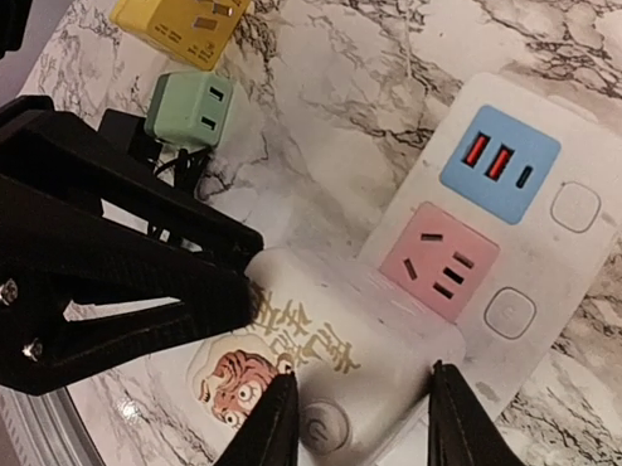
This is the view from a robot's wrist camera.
If both were the same real size, which would look bigger in the photo: the green plug or the power strip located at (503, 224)?
Answer:
the power strip
If the wrist camera were remounted upside down, on which side of the gripper would the power strip show up in its photos, left or right?
Answer:
left
From the camera's view, can you rule out the green plug being to the right of the power strip?
Answer:
yes
In a y-up frame laid over the photo, is the y component of the offset vector from the green plug toward the power strip positive or negative?
Answer:
negative
